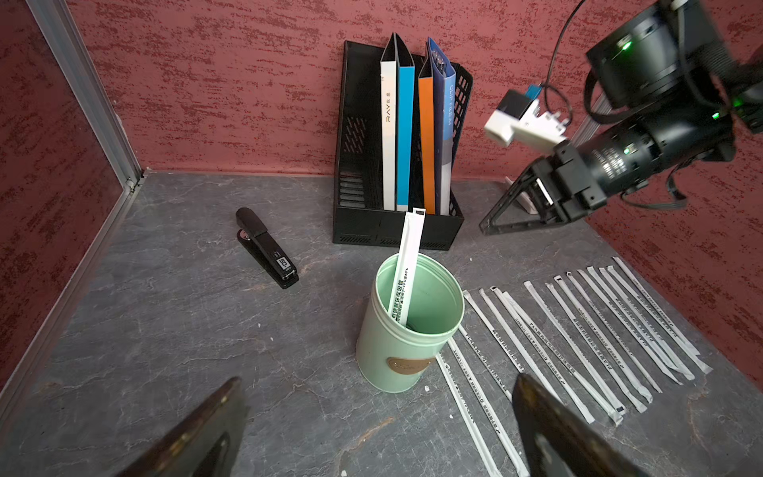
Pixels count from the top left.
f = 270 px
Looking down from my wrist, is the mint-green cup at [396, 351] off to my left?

No.

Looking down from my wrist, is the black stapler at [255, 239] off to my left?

Yes.

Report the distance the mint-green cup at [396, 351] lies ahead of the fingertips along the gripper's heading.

148 millimetres.

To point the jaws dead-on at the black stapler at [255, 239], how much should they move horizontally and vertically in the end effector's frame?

Left 203 millimetres, down 117 millimetres.

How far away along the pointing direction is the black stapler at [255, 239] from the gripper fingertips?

332 millimetres.

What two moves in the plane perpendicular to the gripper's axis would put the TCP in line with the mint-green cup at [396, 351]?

Right 19 millimetres, down 153 millimetres.

